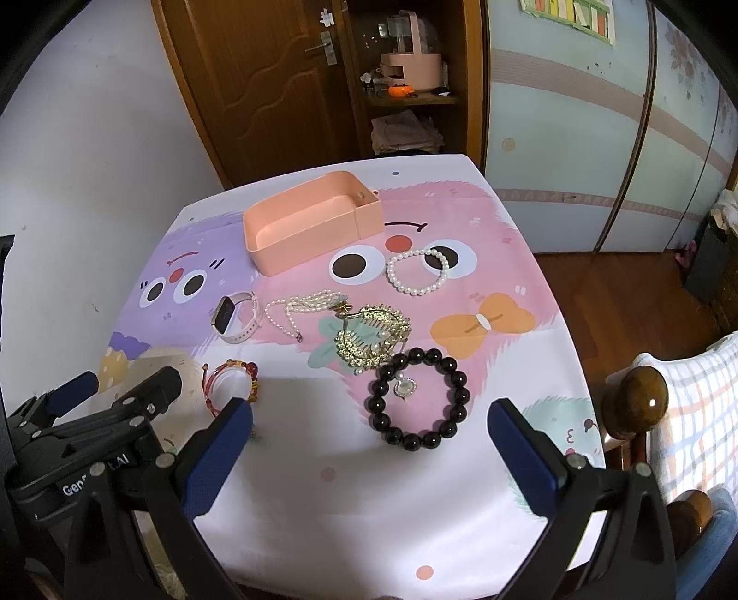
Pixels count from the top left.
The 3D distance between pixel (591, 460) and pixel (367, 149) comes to 1566 mm.
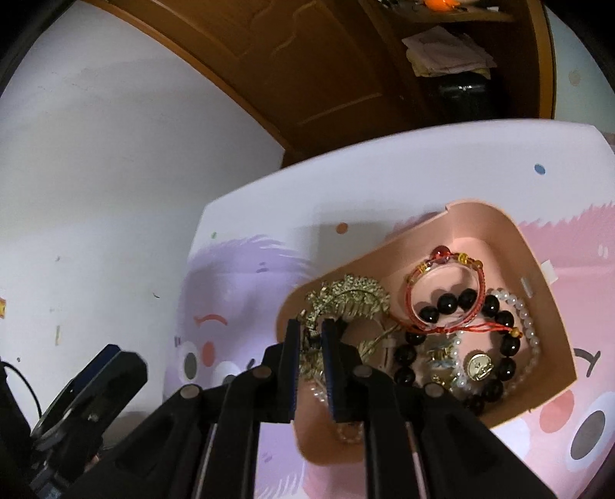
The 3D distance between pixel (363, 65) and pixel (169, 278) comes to 1286 mm.
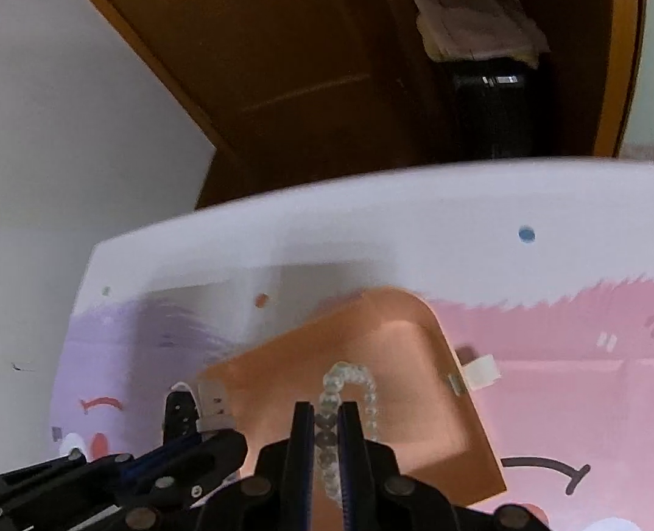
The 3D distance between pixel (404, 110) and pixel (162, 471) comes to 1421 mm.
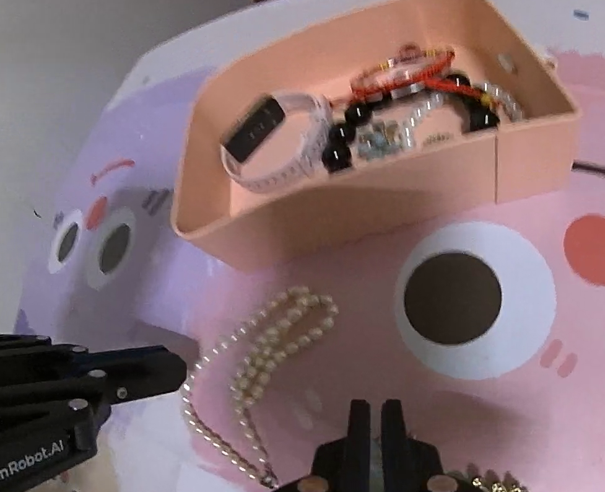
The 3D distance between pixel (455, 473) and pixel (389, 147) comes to 148 mm.
